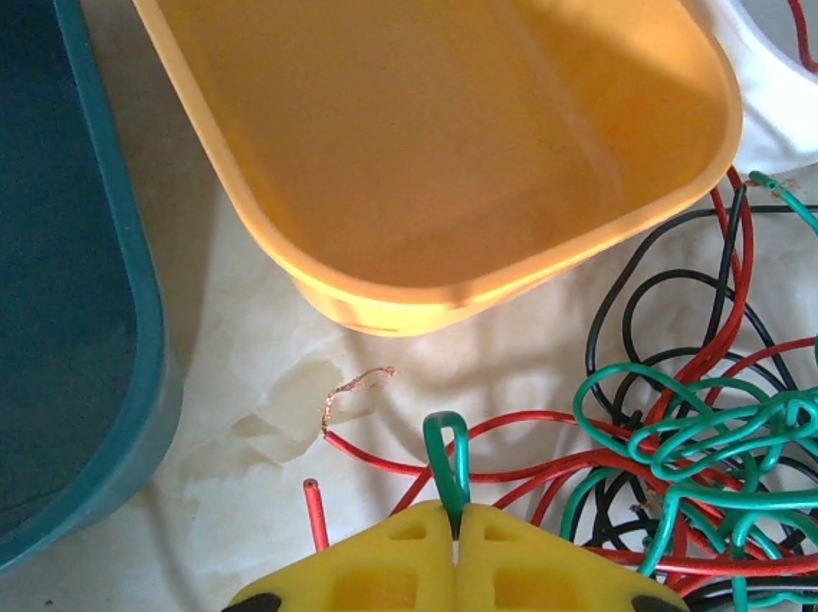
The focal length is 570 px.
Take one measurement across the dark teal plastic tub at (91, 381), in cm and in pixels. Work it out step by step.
Actual span ≈ 12.9 cm
Edge pixels: (90, 51), (90, 522)
Apparent span = 522 - 51 = 471 px
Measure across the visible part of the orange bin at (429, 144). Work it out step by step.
Actual span ≈ 14.8 cm
Edge pixels: (212, 158), (731, 158)
Apparent span = 731 - 212 = 519 px
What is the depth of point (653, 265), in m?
0.233
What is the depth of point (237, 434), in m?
0.184
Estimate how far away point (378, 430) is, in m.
0.192
